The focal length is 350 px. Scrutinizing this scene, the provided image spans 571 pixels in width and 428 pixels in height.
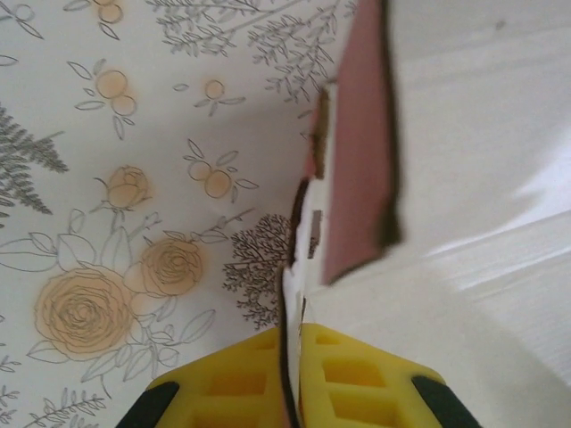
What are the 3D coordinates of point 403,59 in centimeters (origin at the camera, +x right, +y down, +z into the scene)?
(5.7, -7.8, 17.2)

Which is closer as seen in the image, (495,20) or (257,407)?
(257,407)

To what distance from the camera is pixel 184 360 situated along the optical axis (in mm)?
161

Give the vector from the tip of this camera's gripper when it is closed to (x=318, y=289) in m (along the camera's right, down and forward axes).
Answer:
(0.013, 0.002, 0.078)

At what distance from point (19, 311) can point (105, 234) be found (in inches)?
1.87

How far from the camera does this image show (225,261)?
0.162 metres

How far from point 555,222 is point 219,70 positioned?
200mm

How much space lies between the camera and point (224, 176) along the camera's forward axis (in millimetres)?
159

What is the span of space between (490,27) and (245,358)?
20.4cm

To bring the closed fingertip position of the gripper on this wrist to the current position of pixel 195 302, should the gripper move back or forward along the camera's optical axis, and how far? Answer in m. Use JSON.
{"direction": "forward", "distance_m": 0.066}

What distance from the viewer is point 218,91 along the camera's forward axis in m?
0.156

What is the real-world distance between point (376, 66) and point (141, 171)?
0.399 feet

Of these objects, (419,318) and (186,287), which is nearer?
(186,287)

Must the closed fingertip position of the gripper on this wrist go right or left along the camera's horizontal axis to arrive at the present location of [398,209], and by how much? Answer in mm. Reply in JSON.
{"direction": "right", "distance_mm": 54}

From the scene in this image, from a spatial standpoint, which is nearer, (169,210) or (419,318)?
(169,210)

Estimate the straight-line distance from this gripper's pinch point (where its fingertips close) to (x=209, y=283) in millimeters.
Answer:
77

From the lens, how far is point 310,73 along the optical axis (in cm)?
16.4

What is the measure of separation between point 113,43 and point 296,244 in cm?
11.9

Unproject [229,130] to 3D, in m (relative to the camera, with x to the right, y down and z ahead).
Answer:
(-0.027, -0.038, 0.158)

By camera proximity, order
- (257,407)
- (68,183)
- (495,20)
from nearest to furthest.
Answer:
1. (257,407)
2. (68,183)
3. (495,20)

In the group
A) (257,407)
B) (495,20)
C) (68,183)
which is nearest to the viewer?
(257,407)

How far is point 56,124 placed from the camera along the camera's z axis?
144mm

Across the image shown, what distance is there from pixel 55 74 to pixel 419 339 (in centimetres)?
21.2

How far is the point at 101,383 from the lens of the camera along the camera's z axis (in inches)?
6.07

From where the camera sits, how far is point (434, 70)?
0.176 m

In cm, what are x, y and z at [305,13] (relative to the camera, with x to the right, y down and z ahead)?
(0.8, -9.4, 16.1)

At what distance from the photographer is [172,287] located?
15.8 centimetres
